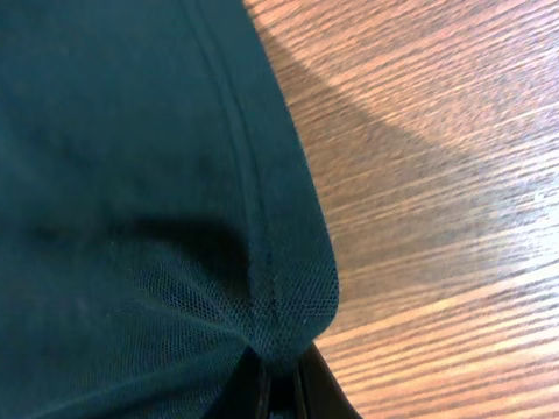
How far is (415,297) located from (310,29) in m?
0.106

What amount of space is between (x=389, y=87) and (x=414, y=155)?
0.97 inches

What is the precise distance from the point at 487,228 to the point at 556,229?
23mm

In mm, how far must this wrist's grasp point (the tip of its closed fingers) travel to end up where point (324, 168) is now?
67

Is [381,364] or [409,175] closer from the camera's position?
[409,175]

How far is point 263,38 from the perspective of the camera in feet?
0.423

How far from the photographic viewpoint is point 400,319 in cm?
14.9

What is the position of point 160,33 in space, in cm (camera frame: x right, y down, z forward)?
(-3.8, -5.7, 12.2)

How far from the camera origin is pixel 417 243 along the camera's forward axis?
0.140 metres

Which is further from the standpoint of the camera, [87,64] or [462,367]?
[462,367]

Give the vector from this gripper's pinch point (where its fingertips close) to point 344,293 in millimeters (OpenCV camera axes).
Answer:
(24, -1, 55)

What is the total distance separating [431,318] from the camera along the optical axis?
14.7cm

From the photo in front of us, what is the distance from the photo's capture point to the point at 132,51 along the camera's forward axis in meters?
0.124

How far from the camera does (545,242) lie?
0.431 ft

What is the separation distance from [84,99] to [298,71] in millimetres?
73

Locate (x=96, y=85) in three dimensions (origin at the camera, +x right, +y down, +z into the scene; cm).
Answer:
(-6.2, -4.2, 12.8)

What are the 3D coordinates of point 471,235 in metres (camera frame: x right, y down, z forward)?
(0.070, 0.010, 0.135)

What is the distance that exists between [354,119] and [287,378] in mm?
91

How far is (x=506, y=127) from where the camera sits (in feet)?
0.404

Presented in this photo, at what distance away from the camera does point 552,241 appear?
0.131 m

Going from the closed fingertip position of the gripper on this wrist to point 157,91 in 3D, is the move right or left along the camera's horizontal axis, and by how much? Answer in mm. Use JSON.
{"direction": "left", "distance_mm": 42}

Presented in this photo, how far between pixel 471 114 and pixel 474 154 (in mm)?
13

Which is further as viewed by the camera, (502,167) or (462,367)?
(462,367)

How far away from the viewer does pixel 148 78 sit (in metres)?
0.125

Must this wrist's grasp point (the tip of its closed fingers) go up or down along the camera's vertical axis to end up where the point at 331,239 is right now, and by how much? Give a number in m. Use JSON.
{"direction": "up", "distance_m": 0.023}
